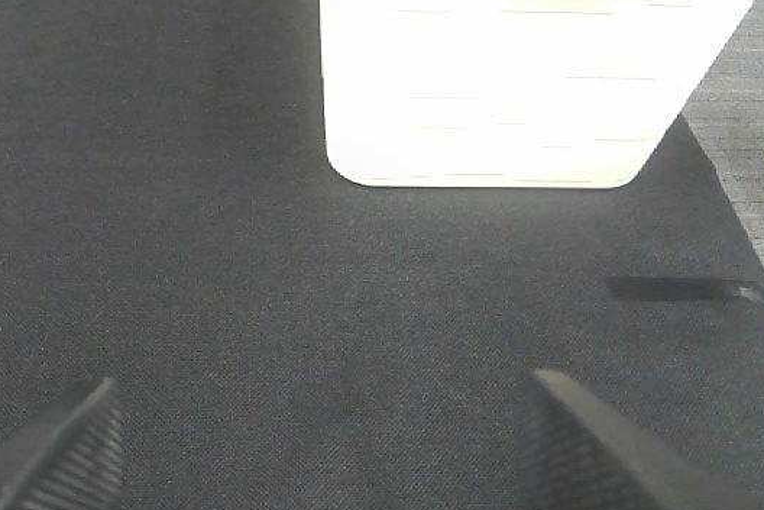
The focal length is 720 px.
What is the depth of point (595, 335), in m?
0.417
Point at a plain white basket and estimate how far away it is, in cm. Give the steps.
Pixel: (505, 77)
Edge pixels: (321, 52), (718, 52)
Size in pixels = 718 - 321 = 397 px
Physical size: about 21.2 cm
Distance = focal length * physical size / size in pixels = 720 * 21.2 / 397 = 38.4 cm
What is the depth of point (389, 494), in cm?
35.5
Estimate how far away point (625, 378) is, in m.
0.400
